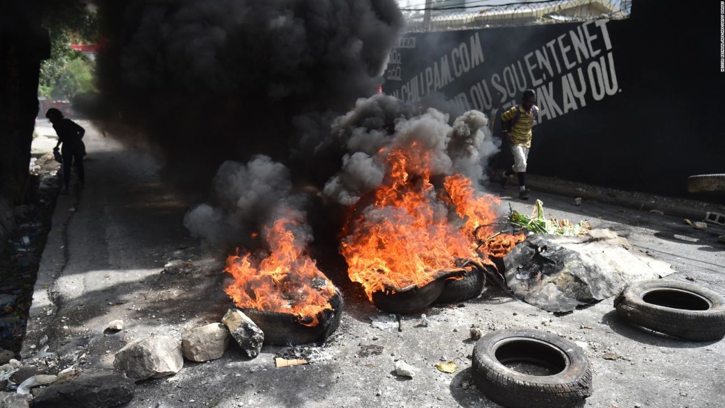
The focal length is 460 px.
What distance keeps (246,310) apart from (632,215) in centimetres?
803

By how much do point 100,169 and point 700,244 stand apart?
14.5 meters

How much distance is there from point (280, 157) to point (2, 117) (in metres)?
5.29

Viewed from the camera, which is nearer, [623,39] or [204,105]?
[204,105]

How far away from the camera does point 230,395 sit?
3.79 metres

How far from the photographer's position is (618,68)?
10266 millimetres

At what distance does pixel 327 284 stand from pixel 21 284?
15.9 feet

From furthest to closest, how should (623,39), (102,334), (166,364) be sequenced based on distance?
(623,39), (102,334), (166,364)

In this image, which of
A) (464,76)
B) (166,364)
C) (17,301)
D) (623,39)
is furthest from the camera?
(464,76)

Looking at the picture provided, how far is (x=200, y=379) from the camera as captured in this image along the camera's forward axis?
13.1 ft

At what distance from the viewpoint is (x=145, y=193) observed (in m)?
10.7

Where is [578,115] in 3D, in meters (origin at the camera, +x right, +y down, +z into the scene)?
(5.27, -2.15, 11.20)

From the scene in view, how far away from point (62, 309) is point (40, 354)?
0.92 m

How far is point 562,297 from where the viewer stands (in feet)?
17.3

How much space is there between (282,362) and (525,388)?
2.11 meters

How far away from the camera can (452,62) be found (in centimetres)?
1501

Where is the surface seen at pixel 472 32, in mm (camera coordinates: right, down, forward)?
(3370, -5242, 14008)

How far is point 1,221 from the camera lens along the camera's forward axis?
312 inches

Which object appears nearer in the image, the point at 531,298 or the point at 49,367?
the point at 49,367

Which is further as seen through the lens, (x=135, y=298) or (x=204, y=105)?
(x=204, y=105)

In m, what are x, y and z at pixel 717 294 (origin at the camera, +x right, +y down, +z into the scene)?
(3.76, 0.96, 4.86)

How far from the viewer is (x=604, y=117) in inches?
420

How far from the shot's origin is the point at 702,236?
25.2 feet
